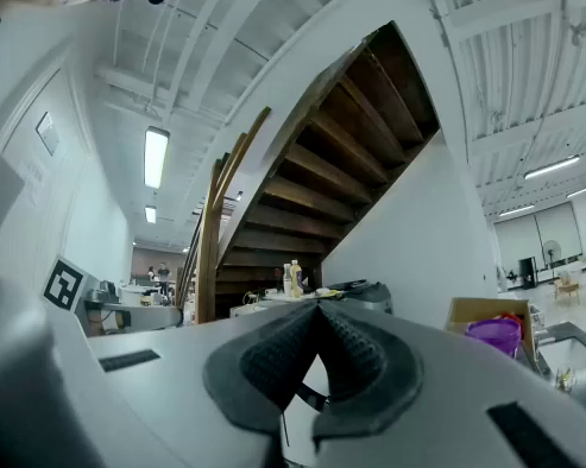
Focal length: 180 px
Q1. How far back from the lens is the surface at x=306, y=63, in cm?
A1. approximately 81.8 cm

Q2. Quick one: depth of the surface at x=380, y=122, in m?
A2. approximately 1.171 m

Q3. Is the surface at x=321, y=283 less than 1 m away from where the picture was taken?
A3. no

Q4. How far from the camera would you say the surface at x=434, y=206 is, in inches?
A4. approximately 54.7 in

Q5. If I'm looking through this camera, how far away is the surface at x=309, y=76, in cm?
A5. approximately 90.8 cm

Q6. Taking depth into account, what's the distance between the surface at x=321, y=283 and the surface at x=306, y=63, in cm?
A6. approximately 231.6 cm

